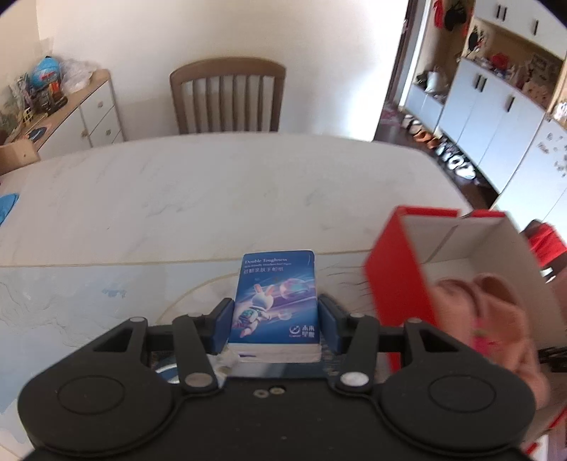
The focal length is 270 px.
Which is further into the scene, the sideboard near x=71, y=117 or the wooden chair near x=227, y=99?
The wooden chair.
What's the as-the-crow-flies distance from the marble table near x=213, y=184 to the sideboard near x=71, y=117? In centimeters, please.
64.8cm.
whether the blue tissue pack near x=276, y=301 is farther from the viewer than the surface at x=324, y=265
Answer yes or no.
No.
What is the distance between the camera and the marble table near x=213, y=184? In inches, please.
15.1in.
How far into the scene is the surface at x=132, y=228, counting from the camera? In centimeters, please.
32.2cm.
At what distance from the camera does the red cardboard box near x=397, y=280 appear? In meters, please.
0.232m.
